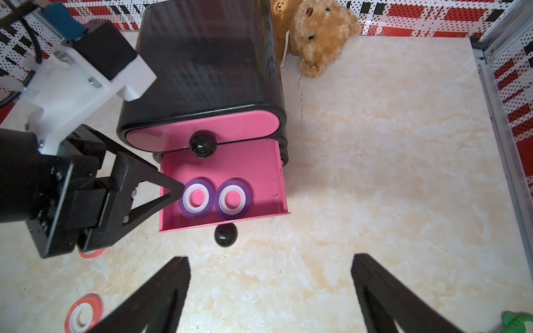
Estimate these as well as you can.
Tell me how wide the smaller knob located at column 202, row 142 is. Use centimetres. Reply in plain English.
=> That'd be about 2.9 centimetres.
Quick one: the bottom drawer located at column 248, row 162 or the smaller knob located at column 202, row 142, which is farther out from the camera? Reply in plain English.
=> The bottom drawer is the more distant one.
